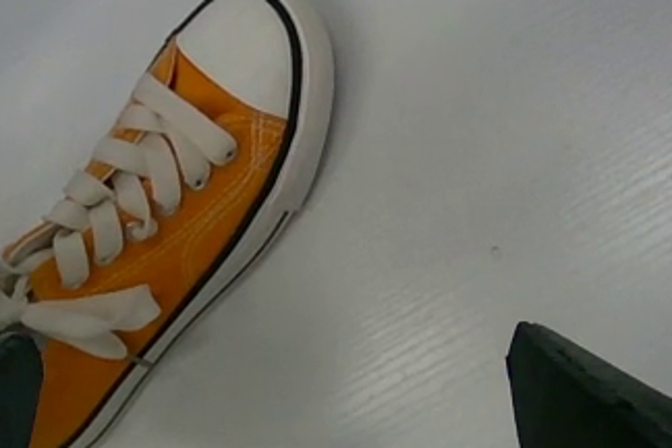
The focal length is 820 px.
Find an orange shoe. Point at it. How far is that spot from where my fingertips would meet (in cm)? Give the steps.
Where the fingertips would meet: at (271, 350), depth: about 14.9 cm
Orange shoe: at (202, 171), depth: about 32.8 cm
Forward = object depth - fingertip depth = 32.8 - 14.9 = 17.9 cm
Right of the fingertips: about -3.4 cm
Down from the fingertips: about -4.8 cm
Straight-line distance = sqrt(forward^2 + right^2 + down^2) = sqrt(17.9^2 + (-3.4)^2 + (-4.8)^2) = 18.8 cm
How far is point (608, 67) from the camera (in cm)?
31.2
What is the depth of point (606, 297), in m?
0.305
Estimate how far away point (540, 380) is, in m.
0.132
